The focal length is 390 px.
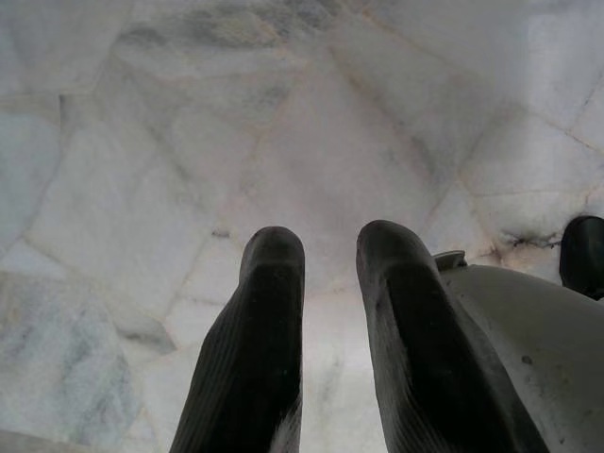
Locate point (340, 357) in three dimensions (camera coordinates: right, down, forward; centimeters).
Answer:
(5.8, 22.2, 65.5)

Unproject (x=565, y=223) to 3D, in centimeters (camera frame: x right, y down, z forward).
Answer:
(40.5, -0.6, 59.9)

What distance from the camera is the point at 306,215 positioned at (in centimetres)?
64.6

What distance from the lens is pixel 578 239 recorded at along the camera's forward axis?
591 mm

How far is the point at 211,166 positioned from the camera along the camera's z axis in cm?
66.2

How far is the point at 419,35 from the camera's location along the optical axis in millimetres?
610

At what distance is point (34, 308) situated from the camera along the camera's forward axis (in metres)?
0.727

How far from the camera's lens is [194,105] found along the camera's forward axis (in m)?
0.659

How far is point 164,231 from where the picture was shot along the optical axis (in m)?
0.681

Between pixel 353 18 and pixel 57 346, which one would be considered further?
pixel 57 346

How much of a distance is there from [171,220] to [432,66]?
1.662 feet

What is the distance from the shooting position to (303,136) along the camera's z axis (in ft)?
2.095

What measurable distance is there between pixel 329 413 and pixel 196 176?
18.56 inches

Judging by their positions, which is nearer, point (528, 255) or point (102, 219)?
point (528, 255)

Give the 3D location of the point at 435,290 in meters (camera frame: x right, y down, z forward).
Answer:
(0.023, 0.011, 0.068)

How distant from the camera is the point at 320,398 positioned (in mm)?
665

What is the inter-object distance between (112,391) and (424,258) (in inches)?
31.66

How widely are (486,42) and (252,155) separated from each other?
1.352 ft

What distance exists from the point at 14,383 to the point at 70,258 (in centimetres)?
28.0

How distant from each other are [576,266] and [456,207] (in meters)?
0.200
